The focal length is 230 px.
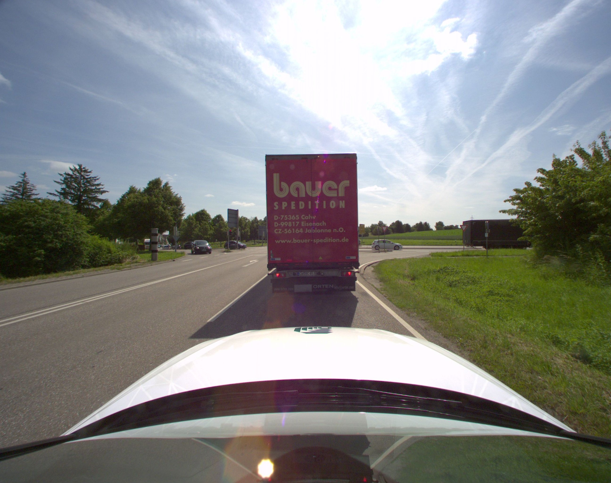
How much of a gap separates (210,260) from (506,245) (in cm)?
3452

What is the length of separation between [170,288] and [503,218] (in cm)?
3620

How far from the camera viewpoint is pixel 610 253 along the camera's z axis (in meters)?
7.90

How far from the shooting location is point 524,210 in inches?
447

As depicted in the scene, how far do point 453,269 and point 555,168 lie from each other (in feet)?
19.4

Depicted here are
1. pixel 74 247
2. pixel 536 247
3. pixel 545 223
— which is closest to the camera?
pixel 545 223

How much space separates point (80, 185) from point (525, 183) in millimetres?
70590

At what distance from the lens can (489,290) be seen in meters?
7.28

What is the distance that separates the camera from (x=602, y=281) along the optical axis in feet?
22.8

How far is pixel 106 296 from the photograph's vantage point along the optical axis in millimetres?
6476

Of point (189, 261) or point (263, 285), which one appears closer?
point (263, 285)

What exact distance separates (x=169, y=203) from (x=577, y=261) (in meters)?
37.4

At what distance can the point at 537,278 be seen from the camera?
27.8ft

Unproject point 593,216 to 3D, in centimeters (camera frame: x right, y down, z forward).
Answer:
(1151, -93, 929)

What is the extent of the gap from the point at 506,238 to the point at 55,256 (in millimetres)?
42641

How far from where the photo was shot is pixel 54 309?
5315mm

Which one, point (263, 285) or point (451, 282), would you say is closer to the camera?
point (263, 285)

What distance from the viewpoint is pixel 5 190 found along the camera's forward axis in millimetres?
43319

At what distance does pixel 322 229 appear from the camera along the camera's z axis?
6602 millimetres

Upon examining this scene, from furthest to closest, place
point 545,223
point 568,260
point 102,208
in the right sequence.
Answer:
1. point 102,208
2. point 545,223
3. point 568,260

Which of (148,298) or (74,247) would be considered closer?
(148,298)

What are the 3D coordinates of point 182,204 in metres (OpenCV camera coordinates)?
(-17.74, -4.88, 31.95)

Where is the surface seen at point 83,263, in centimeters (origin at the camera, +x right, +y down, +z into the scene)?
(-1486, 152, 1501)
